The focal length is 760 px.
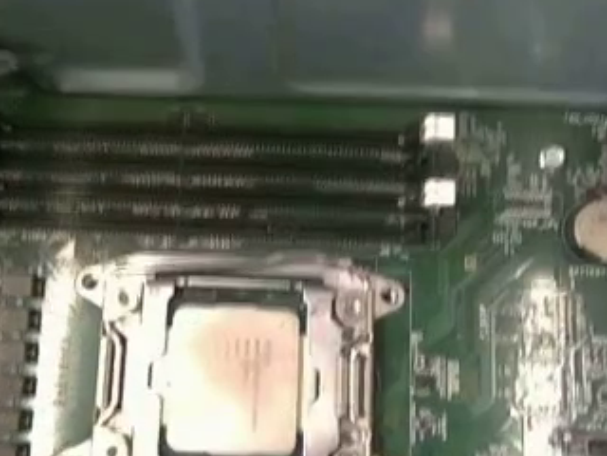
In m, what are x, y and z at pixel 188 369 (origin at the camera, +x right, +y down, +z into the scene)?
(-0.035, 0.043, 0.225)

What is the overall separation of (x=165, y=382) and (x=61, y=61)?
10.6 centimetres

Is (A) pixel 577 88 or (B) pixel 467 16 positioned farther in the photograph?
(A) pixel 577 88

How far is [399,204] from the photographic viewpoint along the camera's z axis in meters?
0.24

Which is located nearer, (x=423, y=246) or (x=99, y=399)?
(x=99, y=399)

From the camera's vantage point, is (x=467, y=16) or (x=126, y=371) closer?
(x=467, y=16)

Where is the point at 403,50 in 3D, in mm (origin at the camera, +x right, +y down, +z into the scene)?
(28, -51, 219)

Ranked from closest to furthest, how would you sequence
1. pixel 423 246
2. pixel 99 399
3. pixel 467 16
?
pixel 467 16
pixel 99 399
pixel 423 246

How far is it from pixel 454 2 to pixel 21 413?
0.566ft

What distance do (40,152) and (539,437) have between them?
18.2 cm

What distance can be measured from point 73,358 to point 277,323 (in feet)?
0.21

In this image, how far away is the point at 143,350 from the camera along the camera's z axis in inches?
8.93

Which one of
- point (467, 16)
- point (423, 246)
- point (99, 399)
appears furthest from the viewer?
point (423, 246)

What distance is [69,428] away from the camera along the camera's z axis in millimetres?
227

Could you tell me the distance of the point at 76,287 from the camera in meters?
0.23

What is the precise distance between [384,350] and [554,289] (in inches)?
2.26

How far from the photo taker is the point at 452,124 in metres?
0.23

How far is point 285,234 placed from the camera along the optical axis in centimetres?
24.1

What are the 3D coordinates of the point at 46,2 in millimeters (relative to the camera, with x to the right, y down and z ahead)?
(-69, -60, 196)

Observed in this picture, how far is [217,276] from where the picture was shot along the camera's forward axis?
0.23 m

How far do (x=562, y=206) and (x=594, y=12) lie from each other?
0.07 metres

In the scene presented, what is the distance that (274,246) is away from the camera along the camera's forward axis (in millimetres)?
240

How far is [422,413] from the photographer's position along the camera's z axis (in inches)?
9.22
